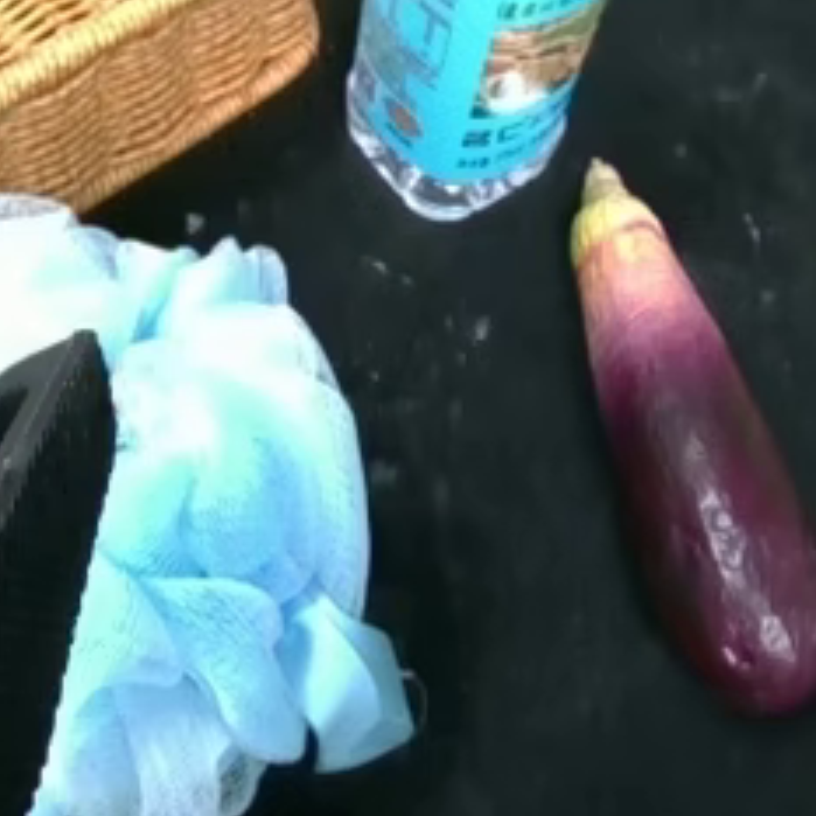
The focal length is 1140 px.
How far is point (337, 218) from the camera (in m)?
0.344
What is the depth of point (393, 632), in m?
0.292
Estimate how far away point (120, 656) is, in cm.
19.2
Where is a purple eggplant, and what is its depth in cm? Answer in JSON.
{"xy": [712, 506], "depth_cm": 28.5}
